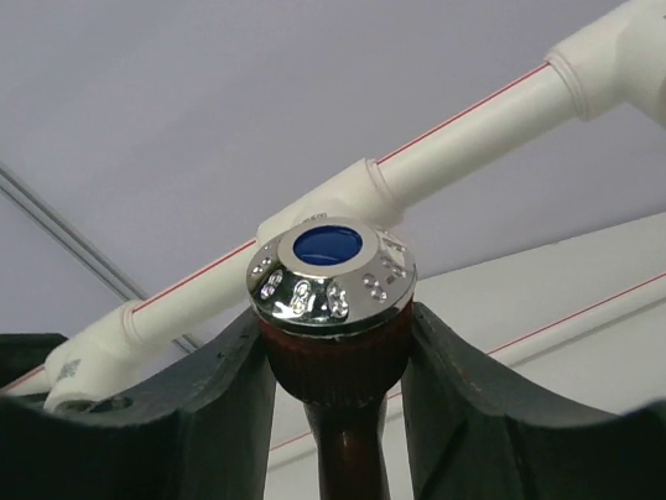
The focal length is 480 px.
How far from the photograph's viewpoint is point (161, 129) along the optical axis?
27.96 inches

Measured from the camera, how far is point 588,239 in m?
0.636

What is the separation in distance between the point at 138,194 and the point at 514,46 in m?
0.606

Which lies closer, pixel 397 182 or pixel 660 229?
pixel 397 182

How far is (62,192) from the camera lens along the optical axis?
838 millimetres

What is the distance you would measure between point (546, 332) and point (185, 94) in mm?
559

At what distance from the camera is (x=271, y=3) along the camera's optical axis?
562 mm

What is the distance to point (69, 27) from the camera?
637 millimetres

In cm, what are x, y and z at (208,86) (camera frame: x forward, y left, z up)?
(64.9, 16.6, 21.9)

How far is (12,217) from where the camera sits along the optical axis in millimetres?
840

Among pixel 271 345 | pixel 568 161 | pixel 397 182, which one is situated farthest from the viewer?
pixel 568 161

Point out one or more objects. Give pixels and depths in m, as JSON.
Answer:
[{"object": "reddish-brown faucet", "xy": [333, 368], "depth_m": 0.092}, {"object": "round cap", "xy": [331, 277], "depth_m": 0.107}]

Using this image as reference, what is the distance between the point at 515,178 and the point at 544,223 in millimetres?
84

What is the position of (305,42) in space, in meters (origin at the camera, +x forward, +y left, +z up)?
(0.582, 0.033, 0.249)

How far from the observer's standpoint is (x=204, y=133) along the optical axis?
698mm

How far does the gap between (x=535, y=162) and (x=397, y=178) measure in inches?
18.74

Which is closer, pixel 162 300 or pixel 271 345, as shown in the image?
pixel 271 345

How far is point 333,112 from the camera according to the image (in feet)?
2.074
